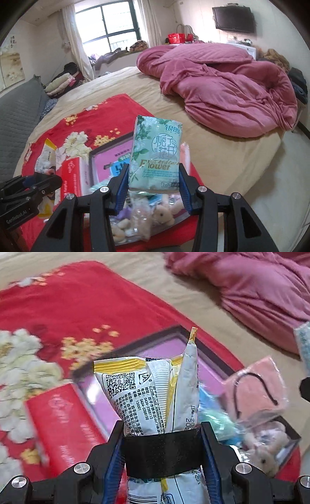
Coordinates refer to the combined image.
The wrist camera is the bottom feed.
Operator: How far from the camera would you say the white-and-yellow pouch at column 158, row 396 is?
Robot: 10.2 cm
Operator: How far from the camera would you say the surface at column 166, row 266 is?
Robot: 67.5 cm
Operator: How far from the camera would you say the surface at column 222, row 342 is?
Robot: 43.6 cm
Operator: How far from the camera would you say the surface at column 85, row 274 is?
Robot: 56.1 cm
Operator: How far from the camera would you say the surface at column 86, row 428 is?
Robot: 21.5 cm
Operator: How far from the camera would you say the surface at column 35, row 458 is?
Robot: 25.5 cm
